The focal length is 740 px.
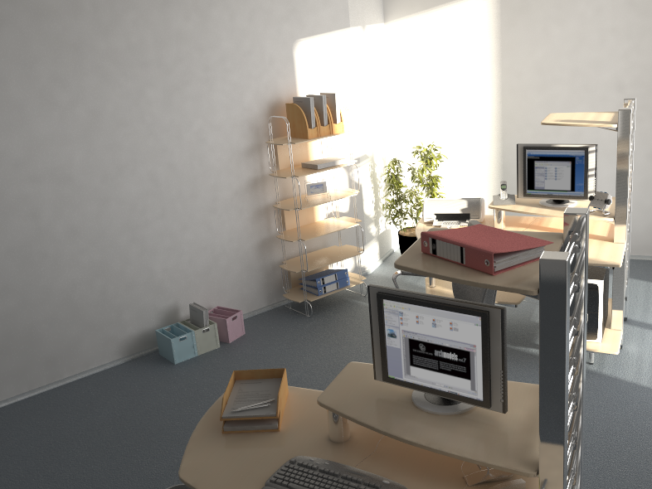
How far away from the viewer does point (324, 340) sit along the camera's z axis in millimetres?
5350

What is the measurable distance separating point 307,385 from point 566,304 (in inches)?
115

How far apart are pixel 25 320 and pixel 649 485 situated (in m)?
3.81

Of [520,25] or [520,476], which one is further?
[520,25]

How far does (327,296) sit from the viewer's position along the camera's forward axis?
20.3ft

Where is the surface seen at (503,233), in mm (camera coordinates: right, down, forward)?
(578, -36, 2388)

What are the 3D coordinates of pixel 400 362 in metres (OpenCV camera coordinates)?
(0.27, 0.42, 2.62)

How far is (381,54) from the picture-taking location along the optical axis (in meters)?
6.71

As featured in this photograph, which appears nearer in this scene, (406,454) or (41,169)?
(406,454)

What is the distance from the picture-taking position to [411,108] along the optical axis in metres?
6.86

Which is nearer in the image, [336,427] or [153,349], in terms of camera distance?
[336,427]

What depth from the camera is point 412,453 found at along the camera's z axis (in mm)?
2607

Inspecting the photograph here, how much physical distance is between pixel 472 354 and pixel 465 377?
0.32ft

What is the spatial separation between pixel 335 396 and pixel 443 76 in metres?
4.55

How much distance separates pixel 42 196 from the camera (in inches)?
187

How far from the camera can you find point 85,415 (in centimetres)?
458

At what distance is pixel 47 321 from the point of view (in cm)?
491

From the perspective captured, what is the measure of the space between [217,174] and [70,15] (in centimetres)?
149

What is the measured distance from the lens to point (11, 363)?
15.8ft

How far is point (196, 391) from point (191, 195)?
1473 mm

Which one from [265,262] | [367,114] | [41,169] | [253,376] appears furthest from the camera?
[367,114]

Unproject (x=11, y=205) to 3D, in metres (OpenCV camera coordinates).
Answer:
(-1.98, -0.24, 4.63)

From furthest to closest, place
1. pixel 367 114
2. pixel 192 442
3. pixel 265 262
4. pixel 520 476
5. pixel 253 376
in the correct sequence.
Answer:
pixel 367 114 > pixel 265 262 > pixel 253 376 > pixel 192 442 > pixel 520 476
